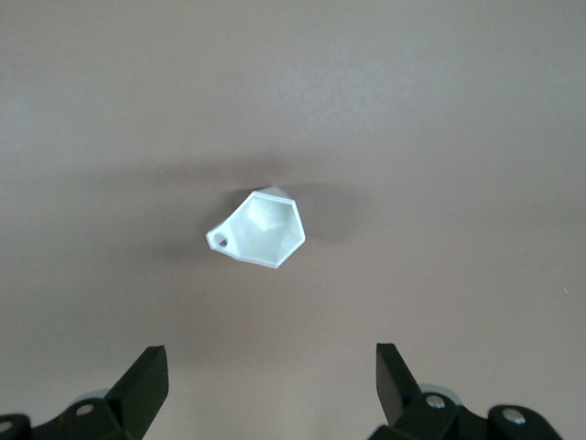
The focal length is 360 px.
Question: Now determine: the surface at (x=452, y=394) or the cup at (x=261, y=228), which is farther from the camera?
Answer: surface at (x=452, y=394)

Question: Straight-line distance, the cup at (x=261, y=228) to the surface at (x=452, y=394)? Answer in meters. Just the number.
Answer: 0.404

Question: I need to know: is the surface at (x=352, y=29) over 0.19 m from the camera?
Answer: Yep.

